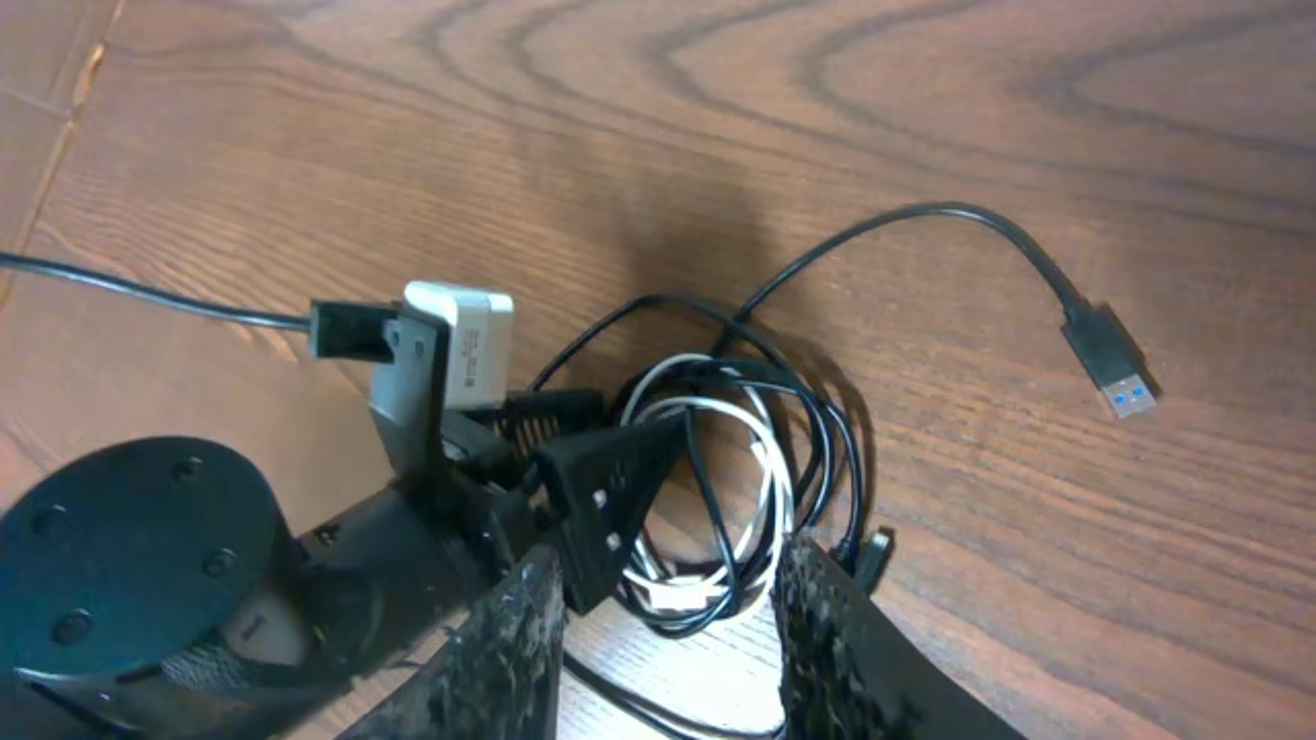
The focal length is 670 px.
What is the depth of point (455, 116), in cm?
44.1
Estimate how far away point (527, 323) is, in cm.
38.0
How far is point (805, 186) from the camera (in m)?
0.318
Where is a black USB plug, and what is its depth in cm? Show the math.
Pixel: (1103, 346)
Endpoints: (1079, 306), (1143, 409)
Size in pixels = √((1143 − 1079)² + (409 − 306)²) = 121 px
Physical size ≈ 4.4 cm
Distance from the camera = focal length × physical size / size in pixels = 670 × 4.4 / 121 = 24.4 cm
